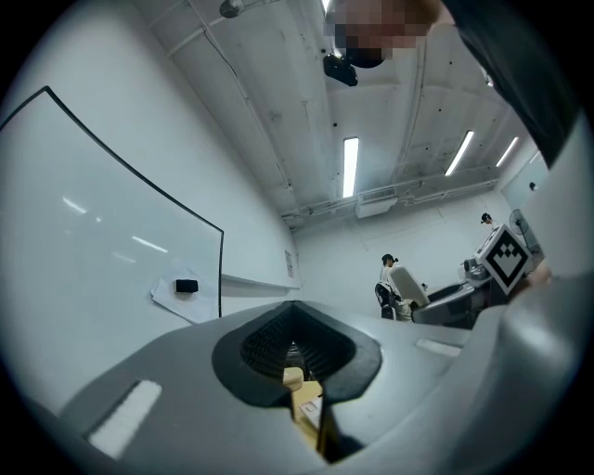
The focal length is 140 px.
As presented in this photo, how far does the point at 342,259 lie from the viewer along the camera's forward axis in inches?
125.09

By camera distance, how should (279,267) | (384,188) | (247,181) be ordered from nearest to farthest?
(247,181)
(279,267)
(384,188)

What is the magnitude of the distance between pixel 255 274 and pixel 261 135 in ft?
5.977

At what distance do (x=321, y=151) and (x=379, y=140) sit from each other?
1.068 meters

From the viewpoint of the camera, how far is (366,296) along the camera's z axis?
9.013ft

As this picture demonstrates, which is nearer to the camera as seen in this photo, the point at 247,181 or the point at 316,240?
the point at 247,181

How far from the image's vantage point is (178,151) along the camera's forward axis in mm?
734

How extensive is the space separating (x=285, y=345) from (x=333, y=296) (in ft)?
10.525

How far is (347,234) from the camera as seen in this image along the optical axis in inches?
132.07

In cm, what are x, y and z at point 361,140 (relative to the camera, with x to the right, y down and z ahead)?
(108.6, -162.6, 197.4)

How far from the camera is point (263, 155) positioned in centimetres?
193.8

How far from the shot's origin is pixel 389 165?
95.55 inches

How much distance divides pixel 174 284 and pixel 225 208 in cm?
92.9

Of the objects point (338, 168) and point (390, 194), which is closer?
point (338, 168)

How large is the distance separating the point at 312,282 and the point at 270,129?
3.075 metres

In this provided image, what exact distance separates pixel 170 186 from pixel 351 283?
3.306 metres

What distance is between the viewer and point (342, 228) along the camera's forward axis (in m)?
3.439

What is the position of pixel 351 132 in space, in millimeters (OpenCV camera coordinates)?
(863, -1670, 1851)

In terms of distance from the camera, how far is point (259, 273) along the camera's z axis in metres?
1.530

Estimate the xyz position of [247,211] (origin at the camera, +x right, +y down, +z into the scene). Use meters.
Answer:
(-0.613, -0.307, 1.665)

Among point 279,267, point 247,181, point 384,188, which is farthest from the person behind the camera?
point 384,188

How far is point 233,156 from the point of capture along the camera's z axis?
1613 mm
